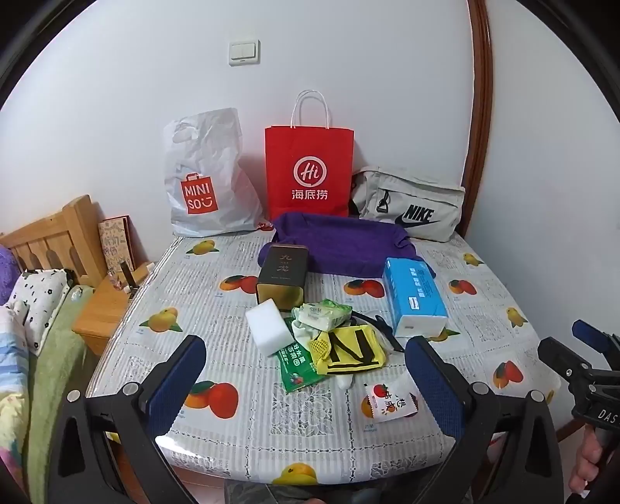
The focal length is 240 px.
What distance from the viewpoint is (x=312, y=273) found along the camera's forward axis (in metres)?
0.500

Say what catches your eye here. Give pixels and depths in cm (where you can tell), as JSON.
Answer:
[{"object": "red-and-white sachet", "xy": [391, 399], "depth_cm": 27.4}, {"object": "dark tin box", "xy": [282, 275], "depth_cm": 39.2}, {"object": "white sponge", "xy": [269, 325], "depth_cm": 33.3}, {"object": "bed", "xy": [50, 349]}, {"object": "Miniso plastic bag", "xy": [205, 182], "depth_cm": 48.8}, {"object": "blue tissue pack", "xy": [414, 299], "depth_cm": 36.0}]

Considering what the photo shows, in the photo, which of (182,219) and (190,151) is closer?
(190,151)

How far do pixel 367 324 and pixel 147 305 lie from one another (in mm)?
412

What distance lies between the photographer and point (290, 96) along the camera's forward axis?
55.5 cm

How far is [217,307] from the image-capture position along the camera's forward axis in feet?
1.345

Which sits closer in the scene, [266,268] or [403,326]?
[403,326]

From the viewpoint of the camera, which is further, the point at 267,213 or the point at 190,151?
the point at 267,213

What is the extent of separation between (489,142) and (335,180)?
2.051 ft

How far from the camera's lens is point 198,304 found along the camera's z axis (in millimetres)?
413

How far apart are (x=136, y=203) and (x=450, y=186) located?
1047 millimetres

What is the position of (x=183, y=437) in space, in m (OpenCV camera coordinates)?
(-0.156, 0.214, 0.217)

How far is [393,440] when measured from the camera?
0.749ft

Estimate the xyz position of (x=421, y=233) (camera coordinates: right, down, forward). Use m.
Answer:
(0.338, -0.107, 0.635)

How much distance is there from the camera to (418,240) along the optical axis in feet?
2.116

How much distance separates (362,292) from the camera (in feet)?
1.502

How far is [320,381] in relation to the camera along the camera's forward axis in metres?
0.305

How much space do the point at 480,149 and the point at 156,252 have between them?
1.289m
